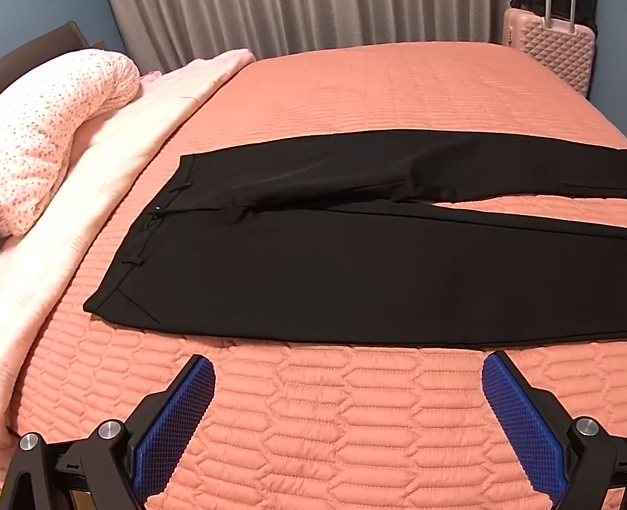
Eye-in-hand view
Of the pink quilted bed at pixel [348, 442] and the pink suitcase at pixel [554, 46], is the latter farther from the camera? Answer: Yep.
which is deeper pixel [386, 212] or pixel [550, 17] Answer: Pixel [550, 17].
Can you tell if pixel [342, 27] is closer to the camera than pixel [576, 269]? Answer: Nope.
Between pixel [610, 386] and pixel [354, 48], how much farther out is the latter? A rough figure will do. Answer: 83 cm.
